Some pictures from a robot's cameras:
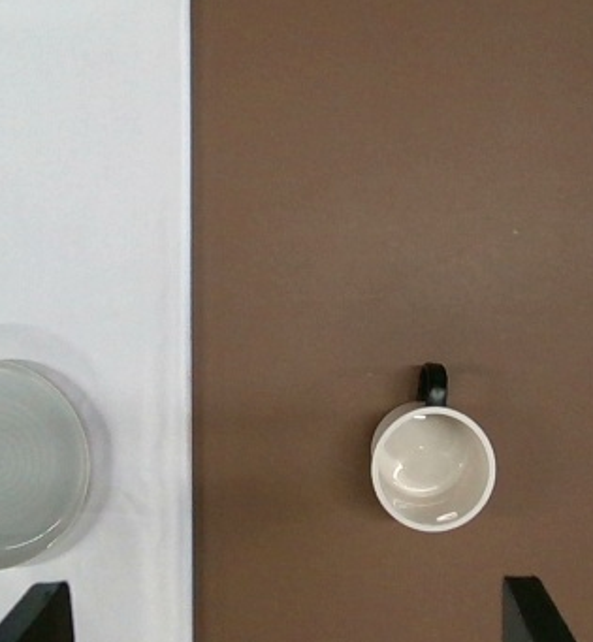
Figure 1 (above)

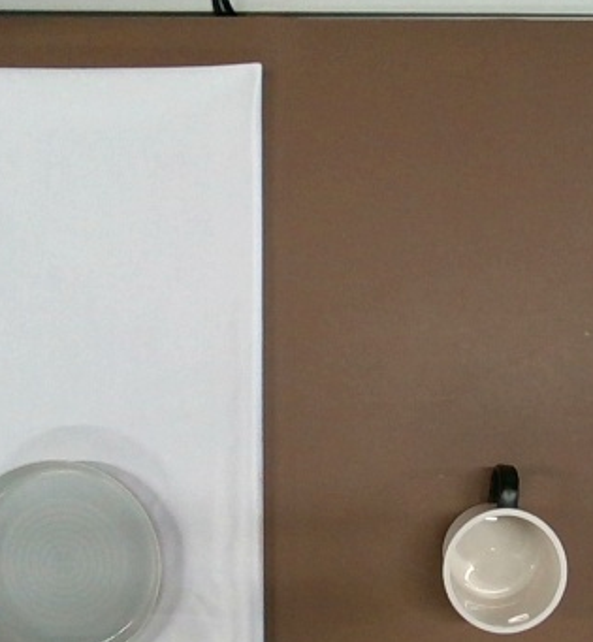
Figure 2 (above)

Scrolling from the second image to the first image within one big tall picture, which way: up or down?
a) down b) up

a) down

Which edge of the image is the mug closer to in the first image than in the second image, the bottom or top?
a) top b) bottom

a) top

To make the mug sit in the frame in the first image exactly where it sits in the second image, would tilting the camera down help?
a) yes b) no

b) no

